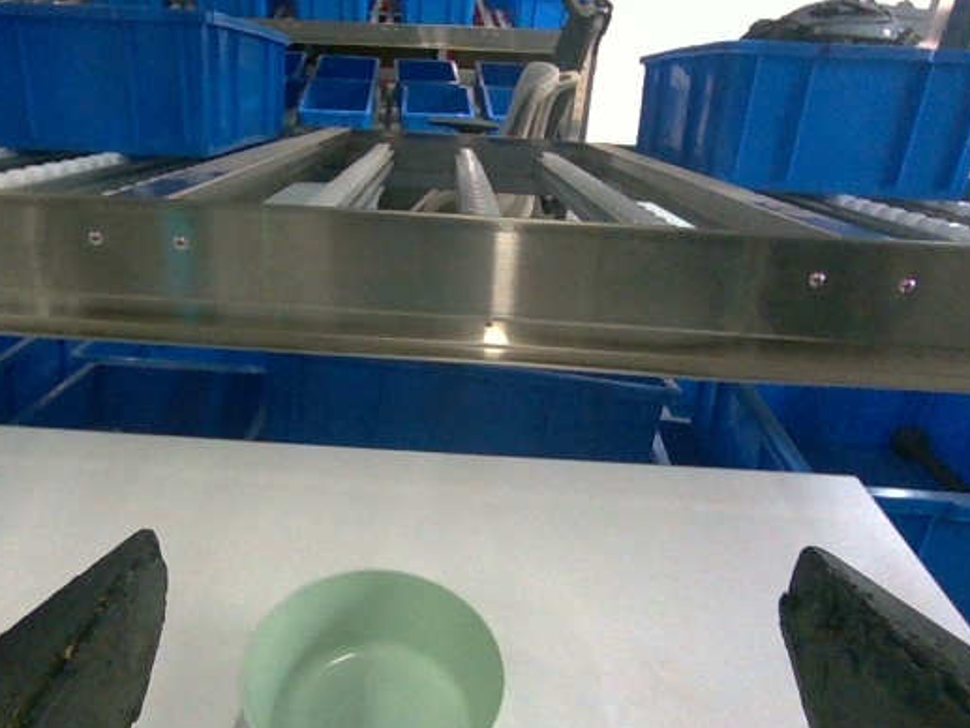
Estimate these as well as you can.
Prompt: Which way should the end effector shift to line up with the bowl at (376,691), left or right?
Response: Left

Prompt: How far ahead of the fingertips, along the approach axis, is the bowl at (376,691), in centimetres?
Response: 18.0 centimetres

